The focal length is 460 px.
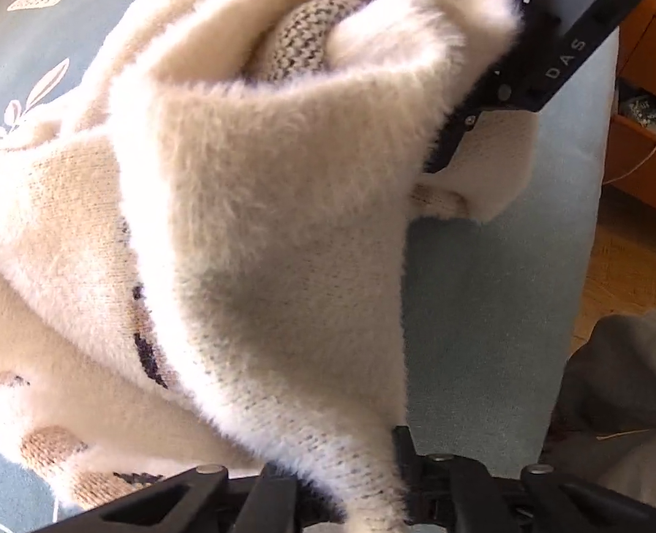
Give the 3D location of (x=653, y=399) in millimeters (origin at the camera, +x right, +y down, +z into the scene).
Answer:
(338, 129, 374)

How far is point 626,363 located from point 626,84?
1.658 ft

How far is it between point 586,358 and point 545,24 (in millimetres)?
478

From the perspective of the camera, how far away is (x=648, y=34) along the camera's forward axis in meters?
0.48

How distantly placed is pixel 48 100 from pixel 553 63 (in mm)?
394

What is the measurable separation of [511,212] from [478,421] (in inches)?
5.05

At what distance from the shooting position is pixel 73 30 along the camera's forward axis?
1.258ft

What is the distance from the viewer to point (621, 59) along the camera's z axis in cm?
55.5

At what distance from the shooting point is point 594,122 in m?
0.30

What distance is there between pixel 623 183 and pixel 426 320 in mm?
672

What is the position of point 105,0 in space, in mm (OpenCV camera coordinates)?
(-251, -301, 402)

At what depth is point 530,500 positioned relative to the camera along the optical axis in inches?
2.95

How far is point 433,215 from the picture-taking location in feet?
0.82

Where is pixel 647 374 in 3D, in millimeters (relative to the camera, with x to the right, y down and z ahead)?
(324, 100, 374)

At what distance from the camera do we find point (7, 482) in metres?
0.21

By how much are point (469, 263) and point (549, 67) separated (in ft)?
0.44

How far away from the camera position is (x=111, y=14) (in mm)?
386

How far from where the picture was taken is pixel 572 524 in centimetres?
6.0
